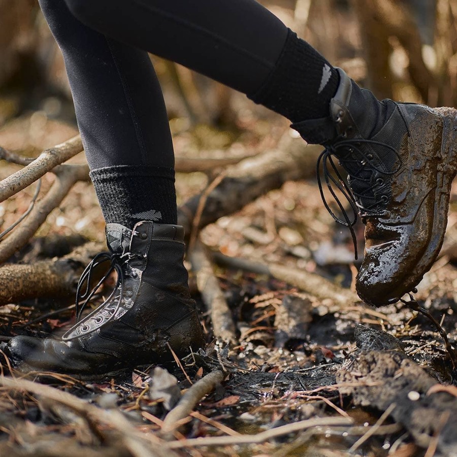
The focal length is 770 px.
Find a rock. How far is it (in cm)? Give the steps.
Location: (164, 387)
Edge pixels: (155, 367), (173, 406)
Apparent span = √((173 - 155)² + (406 - 367)²) = 43 px
Physical span ≈ 5.8 cm
Depth = focal length × physical span / apparent span = 770 × 5.8 / 43 = 103.9 cm
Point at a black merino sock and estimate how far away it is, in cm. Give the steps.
Location: (298, 83)
Edge pixels: (288, 118), (309, 45)
Apparent span = √((309 - 288)² + (118 - 45)²) = 76 px
Physical span ≈ 10.9 cm
Depth = focal length × physical span / apparent span = 770 × 10.9 / 76 = 110.4 cm
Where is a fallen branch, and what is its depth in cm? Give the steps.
Location: (264, 434)
Edge pixels: (164, 445), (351, 420)
Apparent span = √((351 - 164)² + (445 - 420)²) = 189 px
Physical span ≈ 22.5 cm
Depth = focal length × physical span / apparent span = 770 × 22.5 / 189 = 91.7 cm
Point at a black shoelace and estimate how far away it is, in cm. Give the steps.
Location: (340, 182)
Edge pixels: (354, 138), (356, 259)
Apparent span = √((356 - 354)² + (259 - 138)²) = 121 px
Physical span ≈ 18.8 cm
Depth = focal length × physical span / apparent span = 770 × 18.8 / 121 = 119.6 cm
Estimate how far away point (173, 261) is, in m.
1.24
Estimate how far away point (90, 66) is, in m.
1.18
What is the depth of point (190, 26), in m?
1.04
